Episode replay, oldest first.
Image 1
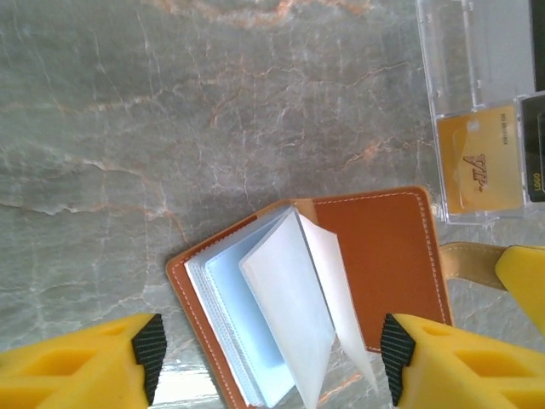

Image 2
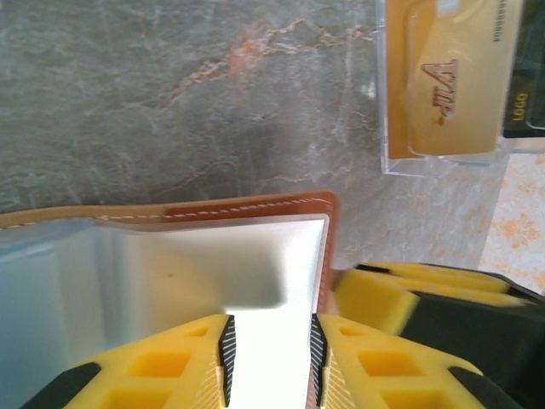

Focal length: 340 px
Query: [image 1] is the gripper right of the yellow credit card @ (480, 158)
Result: No
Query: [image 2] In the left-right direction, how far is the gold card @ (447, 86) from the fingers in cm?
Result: 8.7 right
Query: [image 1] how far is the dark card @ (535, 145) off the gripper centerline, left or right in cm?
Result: 22.2 right
